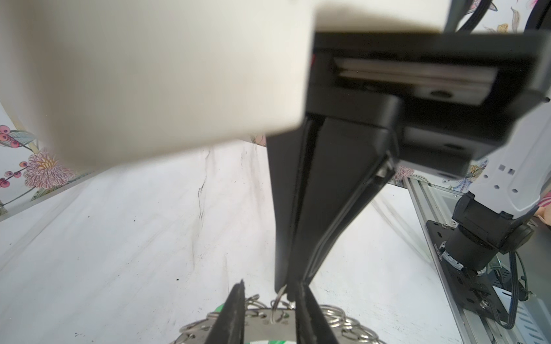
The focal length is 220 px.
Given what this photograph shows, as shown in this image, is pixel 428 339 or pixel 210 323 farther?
pixel 428 339

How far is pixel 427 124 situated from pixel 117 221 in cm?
46.1

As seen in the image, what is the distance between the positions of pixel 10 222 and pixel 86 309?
227 millimetres

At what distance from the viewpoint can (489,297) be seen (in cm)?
36.5

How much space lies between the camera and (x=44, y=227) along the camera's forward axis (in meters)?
0.349

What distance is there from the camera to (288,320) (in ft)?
0.367

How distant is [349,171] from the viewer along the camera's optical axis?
0.073m

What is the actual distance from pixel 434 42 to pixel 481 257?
472 millimetres

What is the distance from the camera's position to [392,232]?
0.476 metres

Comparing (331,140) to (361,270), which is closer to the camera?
(331,140)

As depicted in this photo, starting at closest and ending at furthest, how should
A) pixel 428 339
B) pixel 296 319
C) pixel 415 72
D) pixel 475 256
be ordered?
1. pixel 415 72
2. pixel 296 319
3. pixel 428 339
4. pixel 475 256

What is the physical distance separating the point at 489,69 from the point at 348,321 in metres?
0.117

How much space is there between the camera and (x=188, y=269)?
13.01 inches

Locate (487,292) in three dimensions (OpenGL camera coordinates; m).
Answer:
(0.345, -0.185, -0.370)

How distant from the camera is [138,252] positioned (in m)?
0.339

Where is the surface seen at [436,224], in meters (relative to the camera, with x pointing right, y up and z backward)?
(0.366, -0.111, -0.511)

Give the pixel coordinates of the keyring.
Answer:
(267, 329)

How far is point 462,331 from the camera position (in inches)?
12.72
